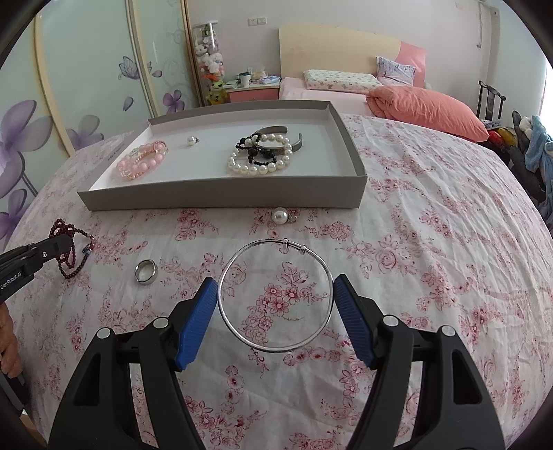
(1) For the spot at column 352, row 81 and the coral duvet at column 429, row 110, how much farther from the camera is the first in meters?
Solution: About 0.586 meters
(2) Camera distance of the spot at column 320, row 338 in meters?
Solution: About 0.111 meters
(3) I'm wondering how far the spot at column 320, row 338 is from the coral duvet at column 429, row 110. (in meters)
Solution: About 1.157 meters
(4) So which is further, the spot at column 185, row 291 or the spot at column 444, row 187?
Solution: The spot at column 444, row 187
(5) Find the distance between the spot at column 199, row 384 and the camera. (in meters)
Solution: About 0.093 meters
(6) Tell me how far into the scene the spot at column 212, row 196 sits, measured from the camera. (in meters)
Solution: About 0.173 meters
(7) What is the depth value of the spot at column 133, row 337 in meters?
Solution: About 0.064 meters
